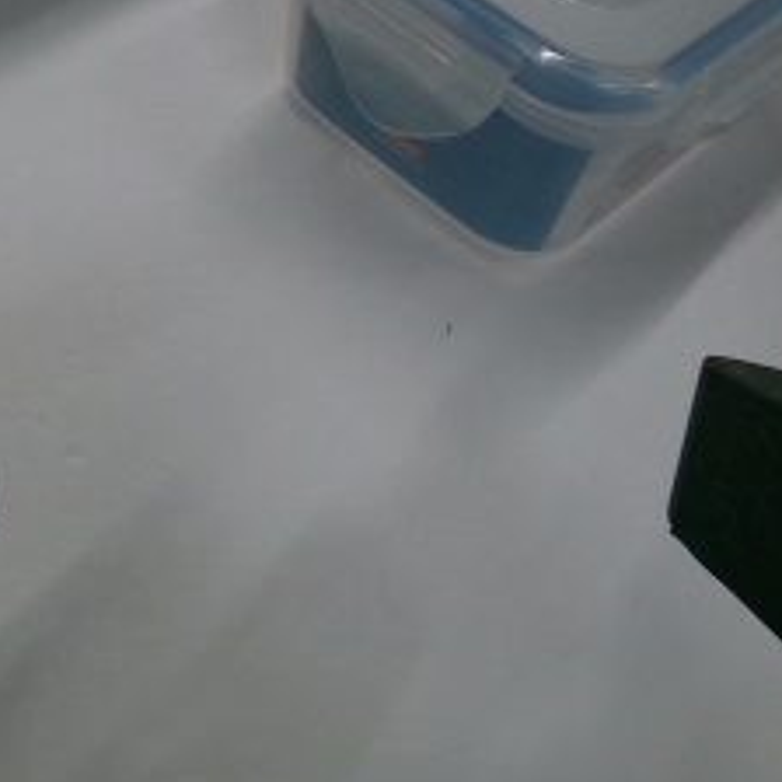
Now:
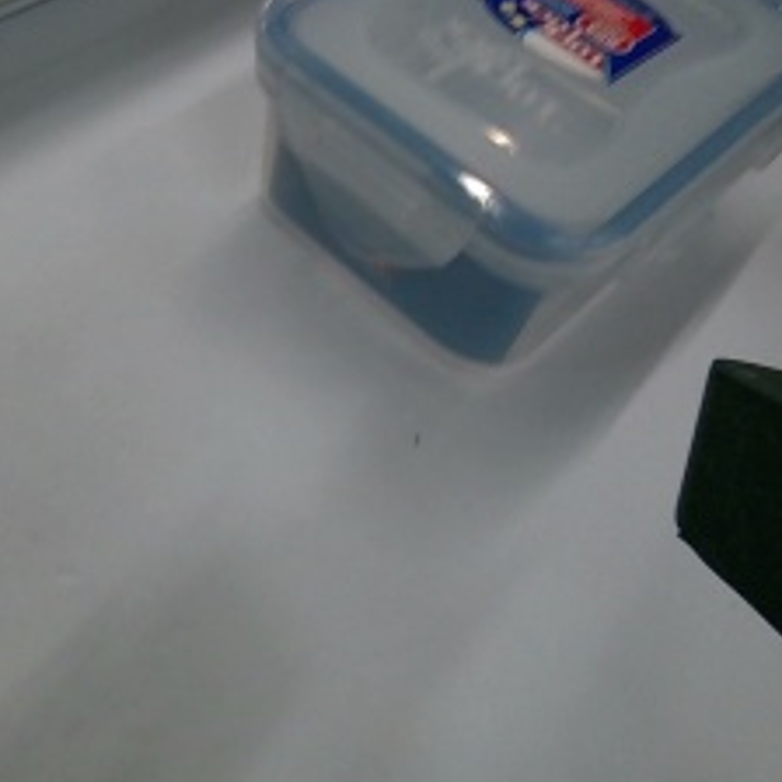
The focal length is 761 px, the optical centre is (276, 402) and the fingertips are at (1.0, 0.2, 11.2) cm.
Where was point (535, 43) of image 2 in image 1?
out of view
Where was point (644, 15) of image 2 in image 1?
out of view
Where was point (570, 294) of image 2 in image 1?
[620, 162]
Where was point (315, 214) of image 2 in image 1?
[342, 94]
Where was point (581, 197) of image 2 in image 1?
[632, 41]
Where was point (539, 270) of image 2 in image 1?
[584, 123]
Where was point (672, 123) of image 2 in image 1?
out of view
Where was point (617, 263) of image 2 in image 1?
[673, 117]
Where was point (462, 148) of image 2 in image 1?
out of view
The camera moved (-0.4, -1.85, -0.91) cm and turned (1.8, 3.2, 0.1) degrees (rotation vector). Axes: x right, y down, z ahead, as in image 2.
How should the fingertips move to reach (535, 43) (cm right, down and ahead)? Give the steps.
Same point in image 1: out of view, so can't triangulate
Depth by eye ≈ 15.8 cm
Right of the camera = (x − centre x) × depth ÷ focal length = (535 − 276) × 15.8 ÷ 761 = 5.4 cm
Down from the camera = (y − centre y) × depth ÷ focal length = (43 − 402) × 15.8 ÷ 761 = -7.5 cm
Offset = (right, down, depth) − fingertips = (5.4, -7.5, 15.8) − (1.0, 0.2, 11.2) = (4.4, -7.7, 4.6) cm
Would closing now pinch that exact spot? no
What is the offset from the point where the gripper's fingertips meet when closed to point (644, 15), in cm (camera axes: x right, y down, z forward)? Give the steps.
Same point in image 1: out of view, so can't triangulate
Depth by eye ≈ 17.0 cm
Right of the camera = (x − centre x) × depth ÷ focal length = (644 − 276) × 17.0 ÷ 761 = 8.2 cm
Down from the camera = (y − centre y) × depth ÷ focal length = (15 − 402) × 17.0 ÷ 761 = -8.6 cm
Offset = (right, down, depth) − fingertips = (8.2, -8.6, 17.0) − (1.0, 0.2, 11.2) = (7.2, -8.8, 5.8) cm
Would closing now pinch that exact spot? no
